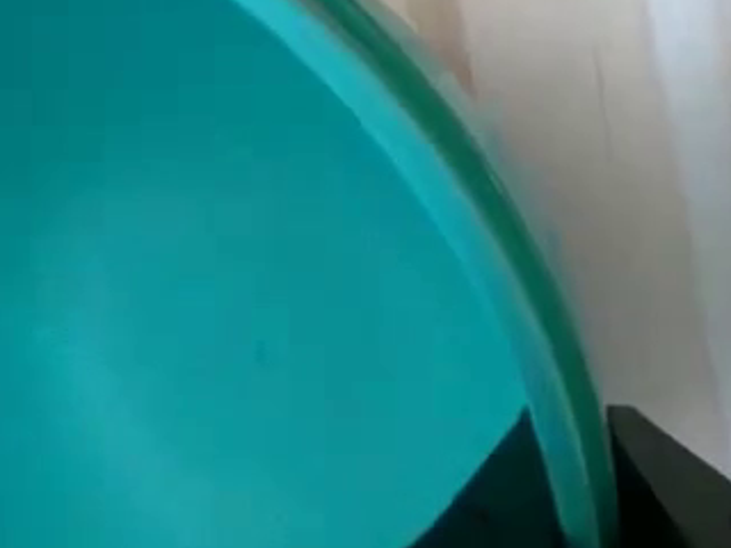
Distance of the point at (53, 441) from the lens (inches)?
Looks like 5.6 inches.

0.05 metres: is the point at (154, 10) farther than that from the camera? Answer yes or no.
Yes

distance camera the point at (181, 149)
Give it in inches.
That's 4.7 inches.

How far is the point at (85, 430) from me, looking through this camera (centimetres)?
I'd say 14.2 centimetres.

